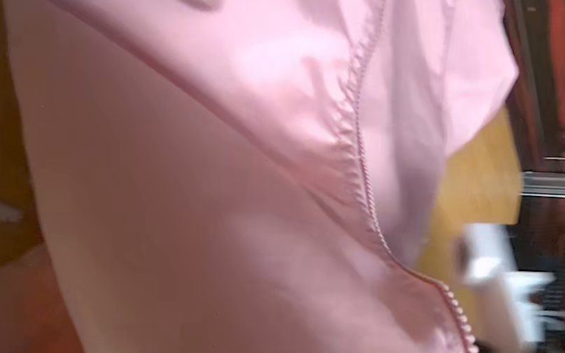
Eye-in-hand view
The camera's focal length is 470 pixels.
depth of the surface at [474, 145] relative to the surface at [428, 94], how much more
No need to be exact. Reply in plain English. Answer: 0.21 metres, approximately.
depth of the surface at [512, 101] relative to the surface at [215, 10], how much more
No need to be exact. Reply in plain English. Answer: 0.54 metres, approximately.
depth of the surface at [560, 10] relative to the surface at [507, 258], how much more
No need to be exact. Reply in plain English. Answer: 0.34 metres, approximately.
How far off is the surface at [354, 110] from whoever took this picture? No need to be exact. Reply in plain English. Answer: Estimated at 0.22 metres.
